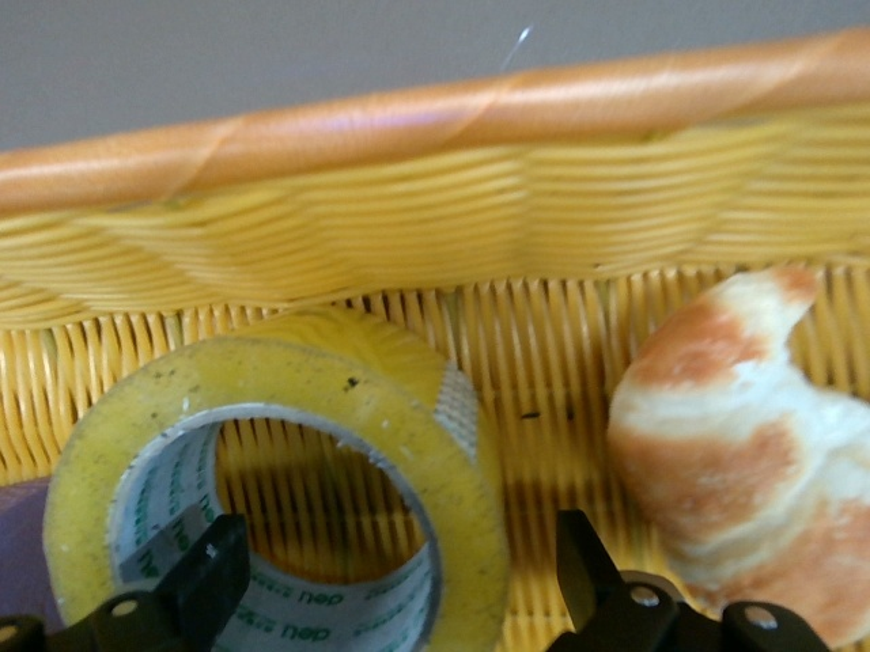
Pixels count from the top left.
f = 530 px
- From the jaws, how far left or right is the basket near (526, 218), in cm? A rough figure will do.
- Right 3 cm.
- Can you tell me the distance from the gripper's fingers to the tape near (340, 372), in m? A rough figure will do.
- 0.07 m.
